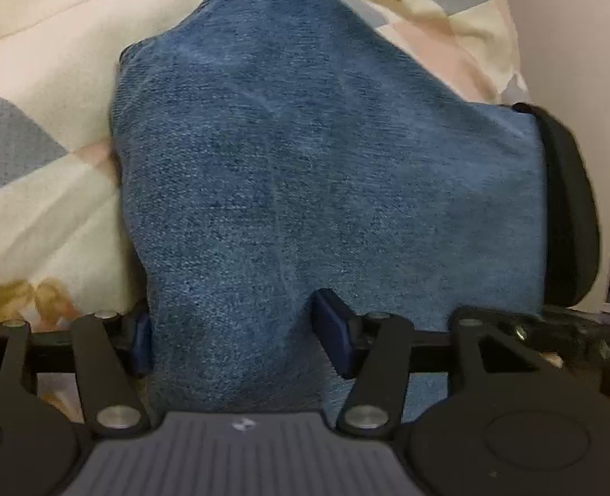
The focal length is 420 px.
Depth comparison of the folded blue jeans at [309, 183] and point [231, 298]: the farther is the folded blue jeans at [309, 183].
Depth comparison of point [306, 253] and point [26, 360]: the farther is point [306, 253].
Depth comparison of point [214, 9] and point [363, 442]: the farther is point [214, 9].
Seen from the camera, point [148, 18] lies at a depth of 15.2 cm.
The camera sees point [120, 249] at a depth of 13.4 cm.
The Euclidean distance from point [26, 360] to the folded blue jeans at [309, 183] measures 10.2 cm.
